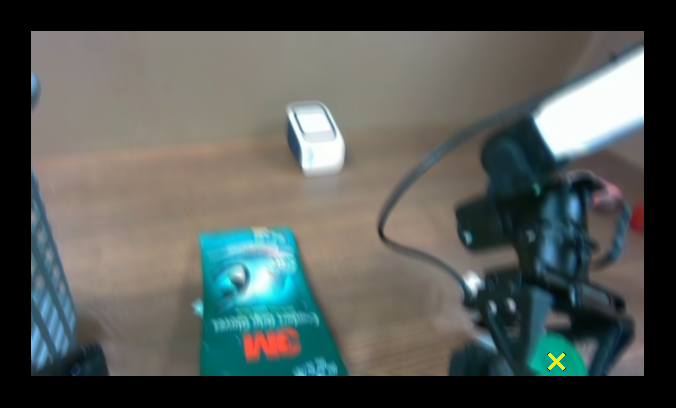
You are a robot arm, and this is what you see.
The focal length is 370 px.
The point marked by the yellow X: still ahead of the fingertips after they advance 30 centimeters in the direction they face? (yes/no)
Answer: No
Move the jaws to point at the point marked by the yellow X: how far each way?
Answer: 23.8 centimeters to the right; 16.8 centimeters down
